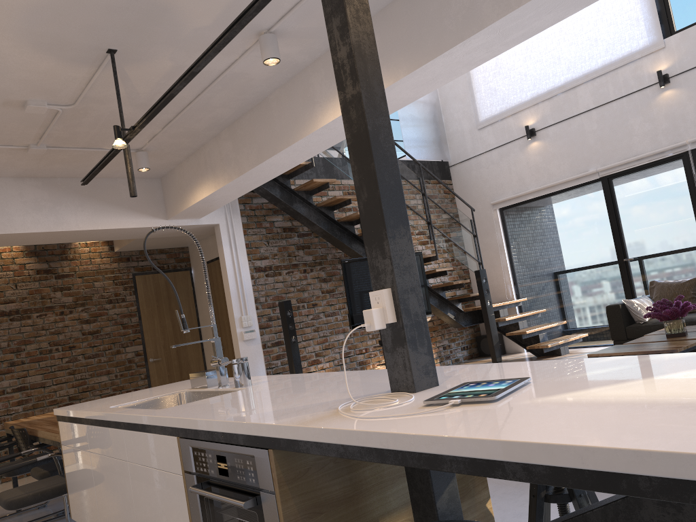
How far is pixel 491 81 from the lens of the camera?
8.36m

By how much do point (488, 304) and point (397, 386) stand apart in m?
5.95

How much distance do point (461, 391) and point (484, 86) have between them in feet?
25.4

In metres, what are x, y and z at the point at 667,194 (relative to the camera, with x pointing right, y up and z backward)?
(3.59, 0.85, -6.79)

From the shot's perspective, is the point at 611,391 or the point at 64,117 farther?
the point at 64,117

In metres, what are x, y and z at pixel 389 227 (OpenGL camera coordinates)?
(0.12, 0.12, -1.69)

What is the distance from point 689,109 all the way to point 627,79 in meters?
0.81

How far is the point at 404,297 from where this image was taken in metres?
1.68

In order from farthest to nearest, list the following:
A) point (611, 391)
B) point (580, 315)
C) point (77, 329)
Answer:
point (580, 315)
point (77, 329)
point (611, 391)

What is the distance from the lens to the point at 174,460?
212 centimetres

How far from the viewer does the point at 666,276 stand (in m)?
6.87

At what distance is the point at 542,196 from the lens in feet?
26.2

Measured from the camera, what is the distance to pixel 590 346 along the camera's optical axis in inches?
301

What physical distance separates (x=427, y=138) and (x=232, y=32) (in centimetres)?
672

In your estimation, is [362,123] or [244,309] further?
[244,309]

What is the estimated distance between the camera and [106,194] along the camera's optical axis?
5880 mm

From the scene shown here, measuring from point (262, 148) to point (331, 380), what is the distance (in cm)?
277

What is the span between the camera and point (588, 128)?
7342mm

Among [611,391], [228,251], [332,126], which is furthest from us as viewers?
[228,251]

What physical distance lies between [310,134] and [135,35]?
131 cm

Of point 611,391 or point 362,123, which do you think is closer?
point 611,391

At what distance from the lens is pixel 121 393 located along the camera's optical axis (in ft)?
24.1

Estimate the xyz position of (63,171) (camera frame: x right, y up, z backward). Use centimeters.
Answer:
(-258, 90, -548)
